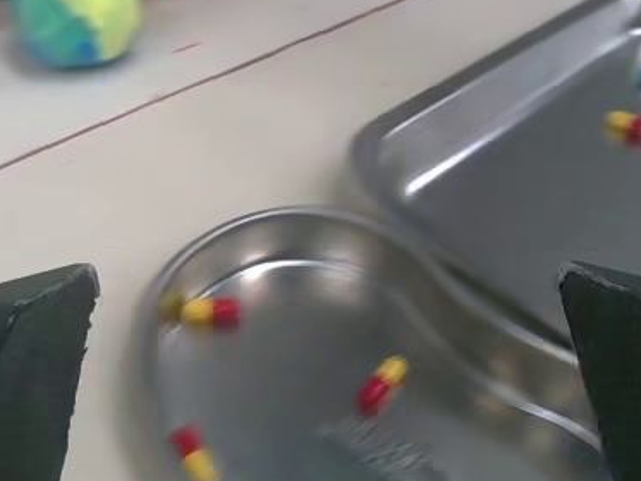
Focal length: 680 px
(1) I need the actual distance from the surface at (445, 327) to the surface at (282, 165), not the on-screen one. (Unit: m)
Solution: 0.103 meters.
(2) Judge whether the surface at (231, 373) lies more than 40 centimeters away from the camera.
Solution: No.
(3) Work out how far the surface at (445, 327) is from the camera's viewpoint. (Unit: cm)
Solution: 23.2 centimeters.
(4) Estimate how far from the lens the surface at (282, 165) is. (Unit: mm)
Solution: 291 millimeters.
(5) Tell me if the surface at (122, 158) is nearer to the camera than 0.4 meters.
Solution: Yes.
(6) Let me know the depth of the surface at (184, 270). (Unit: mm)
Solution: 223 millimeters.
